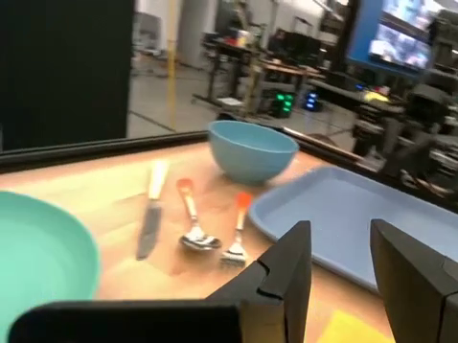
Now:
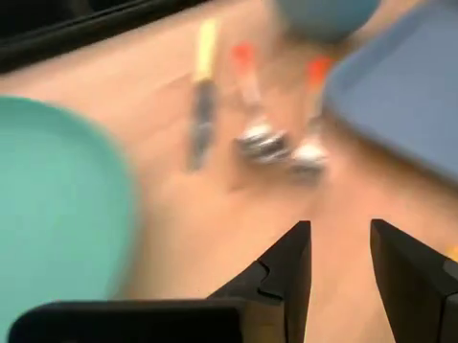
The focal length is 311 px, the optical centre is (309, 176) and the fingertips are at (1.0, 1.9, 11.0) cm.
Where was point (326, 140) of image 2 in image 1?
[245, 245]
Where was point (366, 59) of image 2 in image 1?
[281, 196]
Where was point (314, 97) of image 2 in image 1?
[239, 217]
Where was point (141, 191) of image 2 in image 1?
[101, 266]
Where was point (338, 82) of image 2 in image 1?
[260, 208]
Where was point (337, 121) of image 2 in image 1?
[258, 232]
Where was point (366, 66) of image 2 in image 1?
[278, 201]
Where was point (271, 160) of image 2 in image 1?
[207, 254]
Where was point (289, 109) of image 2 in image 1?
[219, 224]
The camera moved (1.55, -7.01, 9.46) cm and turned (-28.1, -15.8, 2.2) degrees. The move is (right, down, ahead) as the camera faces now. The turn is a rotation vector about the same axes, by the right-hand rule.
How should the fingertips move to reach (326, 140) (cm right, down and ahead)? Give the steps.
In image 1: (245, 245)
Lens distortion: small
Corrected for the turn = (245, 245) rotated by (28.1, 15.8, -2.2) degrees = (333, 89)
Shift in y = 89 - 140 = -51 px
Pixels from centre = 89 - 176 = -87 px
Depth = (focal length * move down - pixels from centre * move ahead) / shift = (311 * (-7.01) - (-87) * 9.46) / (-51) = (-2180.11 - (-823.02)) / (-51) = -1357.09 / (-51) = 26.6 cm
Right of the camera = (x - centre x) * depth / focal length = (326 - 309) * 26.6 / 311 = 1.5 cm
Down from the camera = (y - centre y) * depth / focal length = (140 - 176) * 26.6 / 311 = -3.1 cm
From the fingertips = (right, down, depth) - fingertips = (1.5, -3.1, 26.6) - (1.0, 1.9, 11.0) = (0.5, -5.0, 15.6) cm
Between the fingers? no
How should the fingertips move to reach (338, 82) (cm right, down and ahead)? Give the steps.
In image 1: (260, 208)
Lens distortion: small
Corrected for the turn = (260, 208) rotated by (28.1, 15.8, -2.2) degrees = (346, 48)
Shift in y = 48 - 82 = -34 px
Pixels from centre = 48 - 176 = -128 px
Depth = (focal length * move down - pixels from centre * move ahead) / shift = (311 * (-7.01) - (-128) * 9.46) / (-34) = (-2180.11 - (-1210.88)) / (-34) = -969.23 / (-34) = 28.5 cm
Right of the camera = (x - centre x) * depth / focal length = (338 - 309) * 28.5 / 311 = 2.7 cm
Down from the camera = (y - centre y) * depth / focal length = (82 - 176) * 28.5 / 311 = -8.6 cm
From the fingertips = (right, down, depth) - fingertips = (2.7, -8.6, 28.5) - (1.0, 1.9, 11.0) = (1.7, -10.5, 17.5) cm
Between the fingers? no
